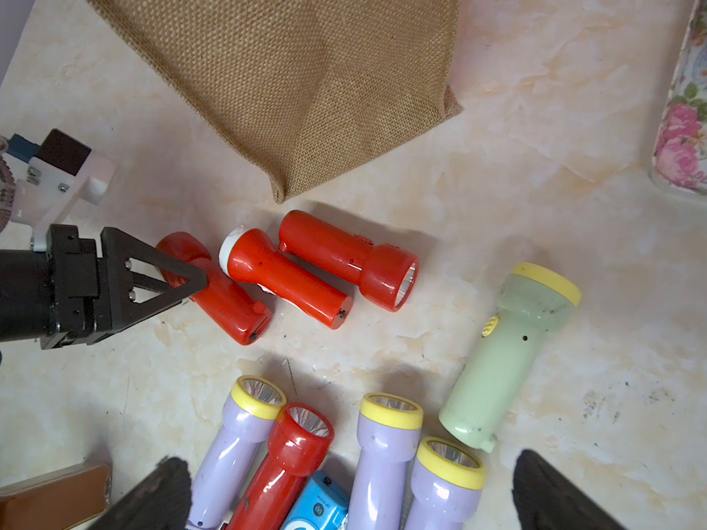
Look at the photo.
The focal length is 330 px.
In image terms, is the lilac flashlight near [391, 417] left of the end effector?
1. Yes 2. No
2
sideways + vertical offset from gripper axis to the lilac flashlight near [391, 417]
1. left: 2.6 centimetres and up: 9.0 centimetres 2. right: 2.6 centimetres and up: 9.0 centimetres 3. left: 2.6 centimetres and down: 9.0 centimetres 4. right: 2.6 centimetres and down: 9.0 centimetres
4
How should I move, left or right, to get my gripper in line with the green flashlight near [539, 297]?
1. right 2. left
1
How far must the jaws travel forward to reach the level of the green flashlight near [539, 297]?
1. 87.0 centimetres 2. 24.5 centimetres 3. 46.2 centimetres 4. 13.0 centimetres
4
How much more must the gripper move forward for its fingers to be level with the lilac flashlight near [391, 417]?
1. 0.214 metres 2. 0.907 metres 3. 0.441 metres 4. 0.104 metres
4
